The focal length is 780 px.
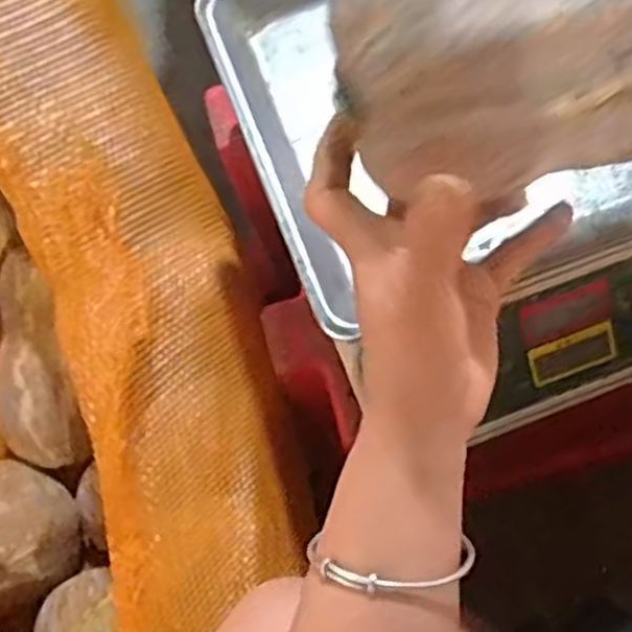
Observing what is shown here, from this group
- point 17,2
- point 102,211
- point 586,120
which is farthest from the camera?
point 17,2

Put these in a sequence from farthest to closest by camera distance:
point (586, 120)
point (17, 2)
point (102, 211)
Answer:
point (17, 2) → point (102, 211) → point (586, 120)

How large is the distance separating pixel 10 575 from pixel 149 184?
0.317 m

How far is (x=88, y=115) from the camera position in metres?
0.667

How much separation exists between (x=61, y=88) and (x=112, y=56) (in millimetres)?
53

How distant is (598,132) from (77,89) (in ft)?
1.578

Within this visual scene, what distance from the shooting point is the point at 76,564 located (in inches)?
26.00

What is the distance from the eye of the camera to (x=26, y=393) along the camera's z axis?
669 mm

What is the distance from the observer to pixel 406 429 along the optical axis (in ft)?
0.970

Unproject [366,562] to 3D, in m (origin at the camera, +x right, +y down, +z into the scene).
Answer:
(0.020, 0.098, 0.299)

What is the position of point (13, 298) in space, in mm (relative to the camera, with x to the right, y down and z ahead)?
(-237, -8, 694)

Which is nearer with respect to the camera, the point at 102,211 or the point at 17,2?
the point at 102,211

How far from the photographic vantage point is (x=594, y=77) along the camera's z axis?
0.283 meters

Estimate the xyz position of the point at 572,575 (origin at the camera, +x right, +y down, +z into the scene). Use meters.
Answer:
(0.310, 0.314, 0.872)

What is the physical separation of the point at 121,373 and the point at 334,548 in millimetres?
263

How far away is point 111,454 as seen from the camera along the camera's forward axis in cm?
51.1

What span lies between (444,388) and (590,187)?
0.227 meters

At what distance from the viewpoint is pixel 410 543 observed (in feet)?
0.980

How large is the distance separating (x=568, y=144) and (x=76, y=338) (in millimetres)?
356

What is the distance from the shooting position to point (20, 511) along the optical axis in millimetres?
639

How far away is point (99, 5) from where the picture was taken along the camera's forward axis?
2.370ft
